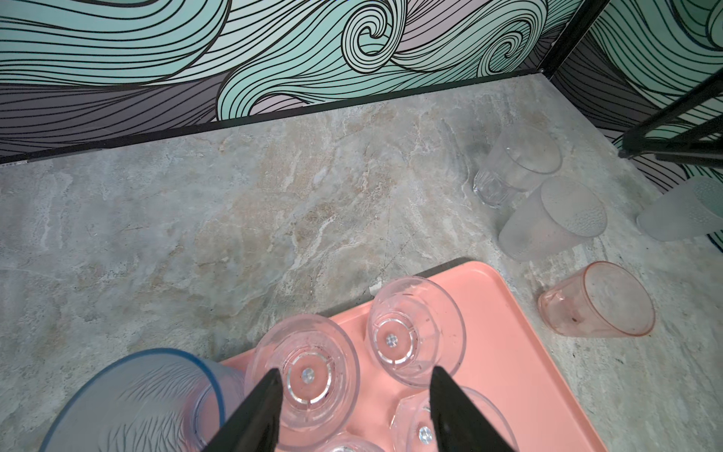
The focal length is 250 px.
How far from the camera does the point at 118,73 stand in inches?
13.23

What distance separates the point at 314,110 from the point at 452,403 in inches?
18.56

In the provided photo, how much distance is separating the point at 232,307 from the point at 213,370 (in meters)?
0.159

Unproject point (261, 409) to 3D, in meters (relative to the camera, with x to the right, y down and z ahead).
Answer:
(-0.027, 0.048, 0.072)

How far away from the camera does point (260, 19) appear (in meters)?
0.354

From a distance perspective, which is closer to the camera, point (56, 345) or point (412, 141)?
point (56, 345)

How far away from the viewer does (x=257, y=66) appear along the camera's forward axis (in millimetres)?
396

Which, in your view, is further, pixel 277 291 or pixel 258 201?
pixel 258 201

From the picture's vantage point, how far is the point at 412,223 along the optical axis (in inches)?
14.49

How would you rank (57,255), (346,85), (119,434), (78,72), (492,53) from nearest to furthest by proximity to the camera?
(119,434) → (57,255) → (78,72) → (346,85) → (492,53)

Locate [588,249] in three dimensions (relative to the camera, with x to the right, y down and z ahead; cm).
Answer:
(35.2, 2.8, 38.5)

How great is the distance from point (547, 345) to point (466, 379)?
0.391 feet

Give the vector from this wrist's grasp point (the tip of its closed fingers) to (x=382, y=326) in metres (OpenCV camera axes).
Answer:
(0.030, 0.054, 0.201)

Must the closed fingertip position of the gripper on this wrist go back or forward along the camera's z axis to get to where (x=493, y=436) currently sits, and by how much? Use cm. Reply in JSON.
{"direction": "back", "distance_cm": 3.3}

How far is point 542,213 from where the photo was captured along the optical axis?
0.285 metres

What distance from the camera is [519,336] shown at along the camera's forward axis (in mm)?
310

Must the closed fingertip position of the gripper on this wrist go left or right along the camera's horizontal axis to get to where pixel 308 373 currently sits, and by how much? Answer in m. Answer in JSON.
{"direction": "left", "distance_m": 0.051}

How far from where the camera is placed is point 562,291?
0.957ft

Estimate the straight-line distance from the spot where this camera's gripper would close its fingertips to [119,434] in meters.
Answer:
0.174

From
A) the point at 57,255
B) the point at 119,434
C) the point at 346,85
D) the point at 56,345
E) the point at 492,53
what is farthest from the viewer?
the point at 492,53

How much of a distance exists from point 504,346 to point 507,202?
0.198 meters

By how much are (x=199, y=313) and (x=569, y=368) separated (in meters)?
0.438

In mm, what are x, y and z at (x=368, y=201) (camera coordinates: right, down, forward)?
(17, -39, 376)

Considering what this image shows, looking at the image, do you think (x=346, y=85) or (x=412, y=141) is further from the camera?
(x=346, y=85)

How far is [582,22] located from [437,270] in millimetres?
633

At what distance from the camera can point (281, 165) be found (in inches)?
15.17

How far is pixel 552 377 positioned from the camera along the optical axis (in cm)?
29.1
